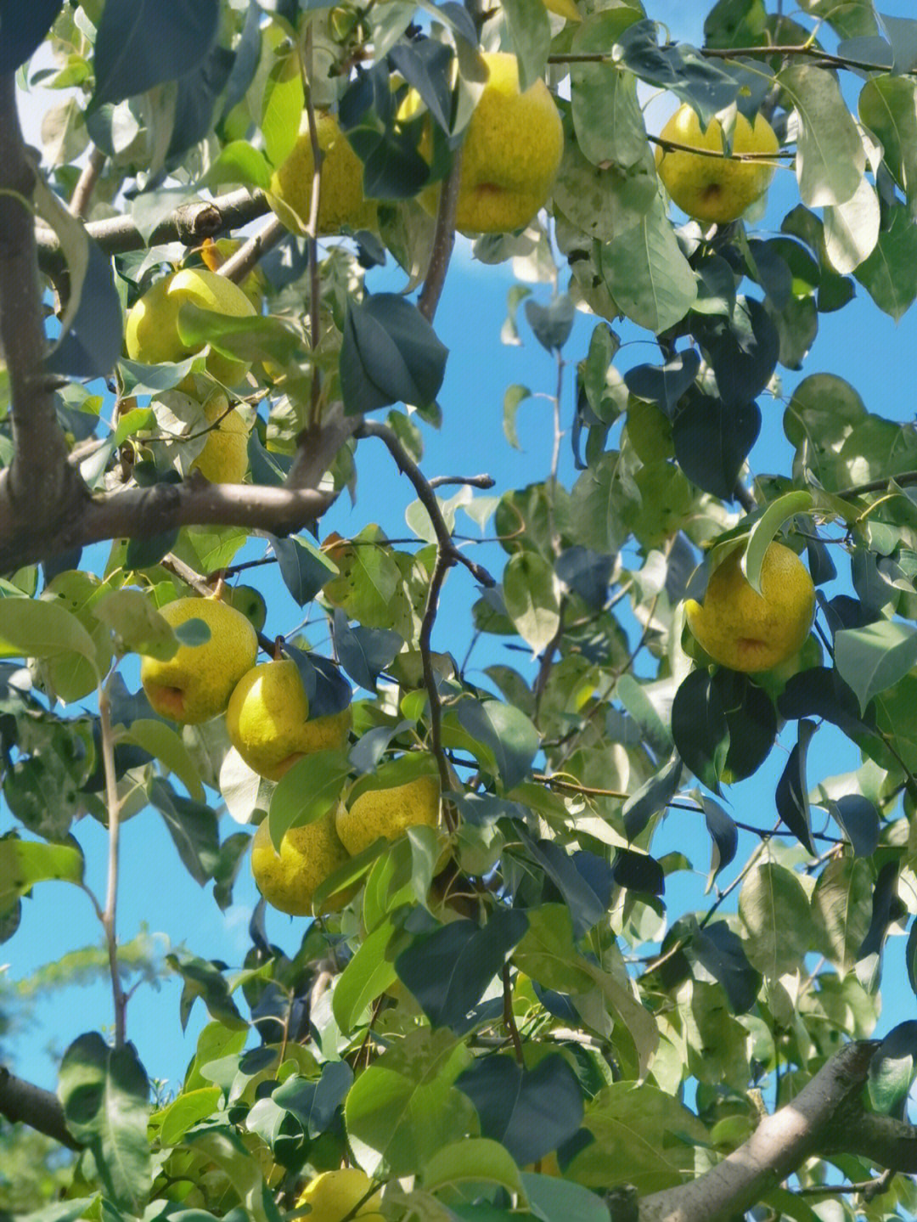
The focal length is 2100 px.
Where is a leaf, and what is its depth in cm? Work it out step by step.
Location: (109, 1115)
Edge pixels: (87, 1034), (136, 1213)
Size in the image = √((136 − 87)² + (1213 − 1034)²) = 186 px
Actual size ≈ 8.2 cm
Distance = focal length × actual size / size in the image = 2100 × 8.2 / 186 = 92.6 cm
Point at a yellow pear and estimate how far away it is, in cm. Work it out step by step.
Location: (504, 153)
Edge pixels: (486, 233), (514, 55)
Size in the image = √((514 − 486)² + (233 − 55)²) = 180 px
Actual size ≈ 8.9 cm
Distance = focal length × actual size / size in the image = 2100 × 8.9 / 180 = 103.8 cm
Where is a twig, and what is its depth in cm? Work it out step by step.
Location: (114, 851)
Edge pixels: (114, 671), (117, 1045)
Size in the image = √((117 − 114)² + (1045 − 671)²) = 374 px
Actual size ≈ 16.4 cm
Distance = focal length × actual size / size in the image = 2100 × 16.4 / 374 = 92.1 cm
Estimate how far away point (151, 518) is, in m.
0.907
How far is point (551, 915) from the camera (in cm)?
104.1
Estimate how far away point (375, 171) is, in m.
0.943
